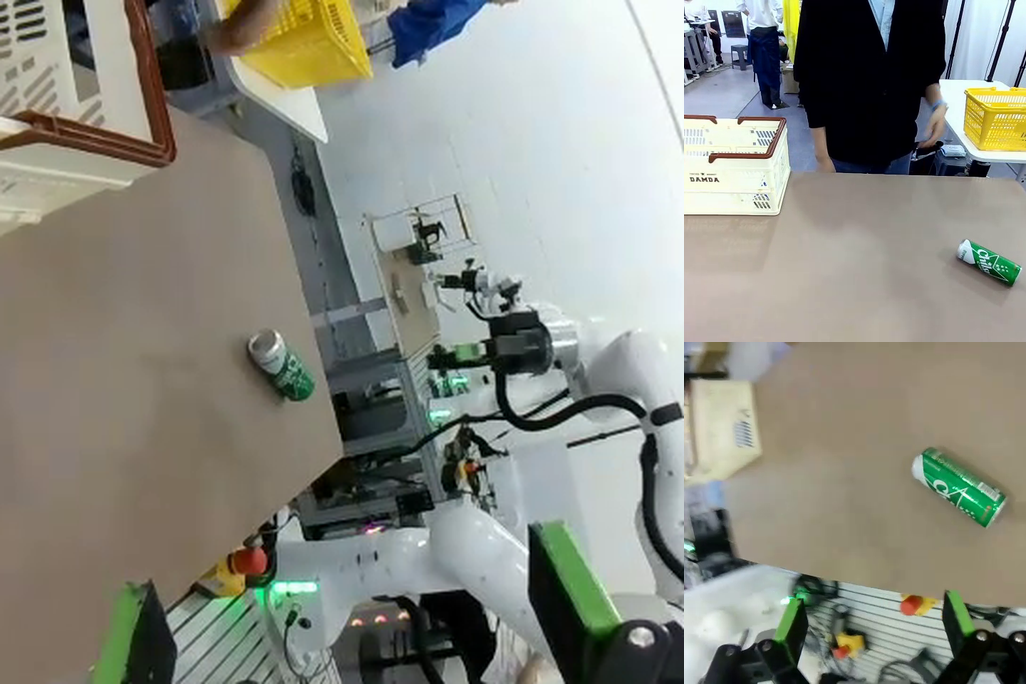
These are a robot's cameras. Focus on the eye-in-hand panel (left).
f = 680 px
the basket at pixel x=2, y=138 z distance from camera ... 30.3 centimetres
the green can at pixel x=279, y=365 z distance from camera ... 102.7 centimetres
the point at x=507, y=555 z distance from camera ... 97.0 centimetres
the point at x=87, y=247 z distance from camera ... 66.8 centimetres
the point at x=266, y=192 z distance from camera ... 130.5 centimetres
